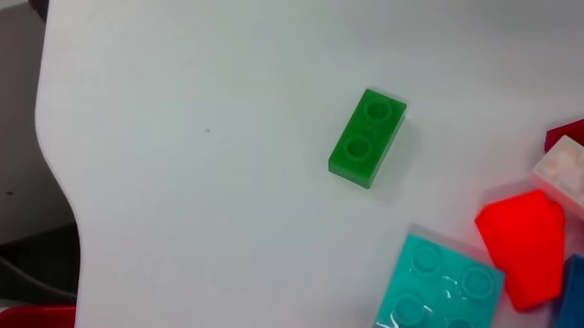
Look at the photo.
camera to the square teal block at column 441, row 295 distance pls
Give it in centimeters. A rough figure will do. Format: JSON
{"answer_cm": 19}
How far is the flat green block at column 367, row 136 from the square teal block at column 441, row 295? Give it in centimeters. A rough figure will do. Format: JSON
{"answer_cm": 6}
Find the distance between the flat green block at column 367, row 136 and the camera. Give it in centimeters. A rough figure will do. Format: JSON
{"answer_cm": 22}
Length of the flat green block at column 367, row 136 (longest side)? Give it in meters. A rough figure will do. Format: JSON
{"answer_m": 0.03}
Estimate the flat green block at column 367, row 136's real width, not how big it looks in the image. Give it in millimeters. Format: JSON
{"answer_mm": 16}
